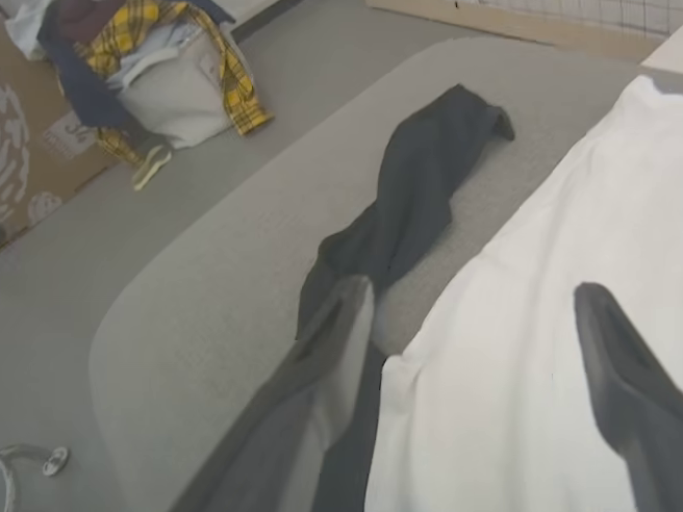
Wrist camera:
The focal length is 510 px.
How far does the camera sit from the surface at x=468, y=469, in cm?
25.2 cm from the camera.
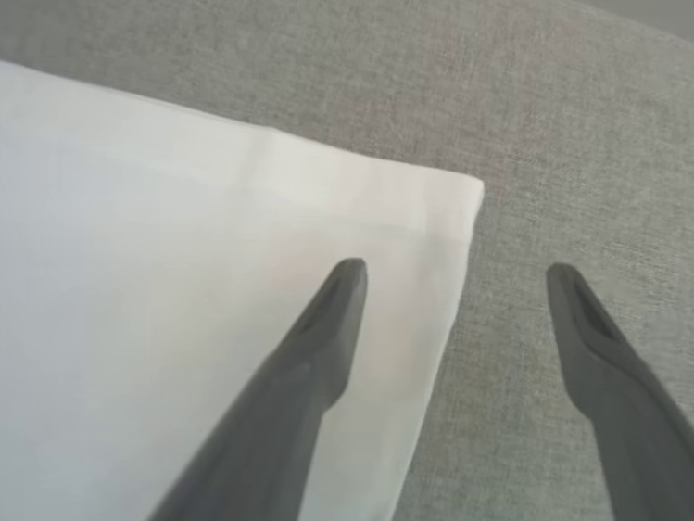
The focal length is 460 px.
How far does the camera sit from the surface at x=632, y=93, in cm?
13.6 cm from the camera.
